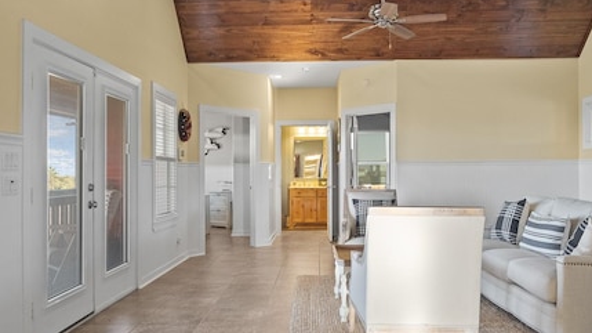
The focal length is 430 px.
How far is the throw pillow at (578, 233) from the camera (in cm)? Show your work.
Edges: (585, 217), (567, 254)
Real span ≈ 29.4 cm
Apparent span = √((585 - 567)² + (254 - 217)²) = 41 px
Depth = focal length × real span / apparent span = 430 × 29.4 / 41 = 308.3 cm
